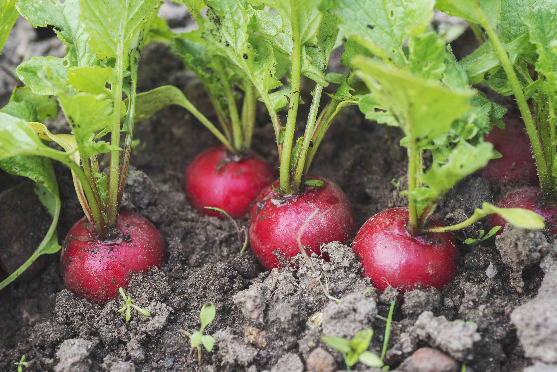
The length of the seedling sprout at 199,334 is about 0.018 meters.
In reality, the dirt crumb at 520,251 is 0.019 meters wide.
The seedling sprout at 199,334 appears at a camera distance of 0.147 meters.
To grasp the seedling sprout at 199,334, the gripper must open about 0.010 meters.
The camera is separated from the dirt crumb at 520,251 by 0.154 meters.
